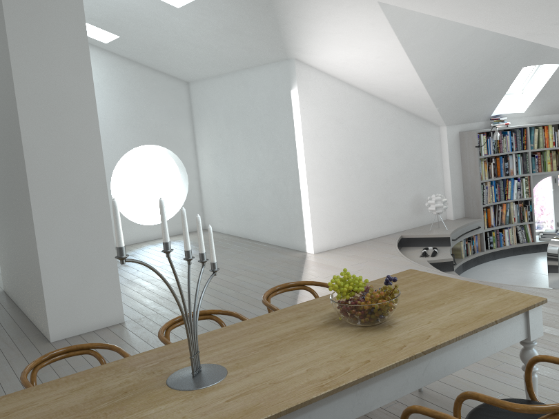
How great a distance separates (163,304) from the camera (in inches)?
264

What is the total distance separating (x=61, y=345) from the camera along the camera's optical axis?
577 cm

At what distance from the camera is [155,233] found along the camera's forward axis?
1059 centimetres

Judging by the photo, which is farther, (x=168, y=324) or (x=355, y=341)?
(x=168, y=324)

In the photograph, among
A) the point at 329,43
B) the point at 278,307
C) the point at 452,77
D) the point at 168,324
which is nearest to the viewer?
the point at 168,324

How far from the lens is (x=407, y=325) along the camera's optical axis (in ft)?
10.0

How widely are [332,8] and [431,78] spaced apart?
2.11 metres

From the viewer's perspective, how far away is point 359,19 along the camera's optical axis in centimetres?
611

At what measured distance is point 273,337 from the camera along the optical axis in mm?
3103

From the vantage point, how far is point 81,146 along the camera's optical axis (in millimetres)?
5881

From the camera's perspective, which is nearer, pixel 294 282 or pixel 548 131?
pixel 294 282

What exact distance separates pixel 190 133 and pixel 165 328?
7413 millimetres

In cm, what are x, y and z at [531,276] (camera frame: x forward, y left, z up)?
(853, -355, -94)

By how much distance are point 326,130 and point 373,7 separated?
2.63 m

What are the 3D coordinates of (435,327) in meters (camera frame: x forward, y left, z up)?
(2.98, -0.76, -0.57)

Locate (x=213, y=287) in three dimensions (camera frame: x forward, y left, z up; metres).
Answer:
(7.15, 0.75, -0.90)

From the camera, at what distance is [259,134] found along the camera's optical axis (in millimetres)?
8943

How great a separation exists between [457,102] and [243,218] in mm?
3727

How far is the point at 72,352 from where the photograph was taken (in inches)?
139

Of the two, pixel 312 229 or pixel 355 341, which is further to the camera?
pixel 312 229

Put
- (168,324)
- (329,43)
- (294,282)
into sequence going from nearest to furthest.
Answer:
(168,324)
(294,282)
(329,43)

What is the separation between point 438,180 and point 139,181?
33.9 ft

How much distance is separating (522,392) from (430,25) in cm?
397
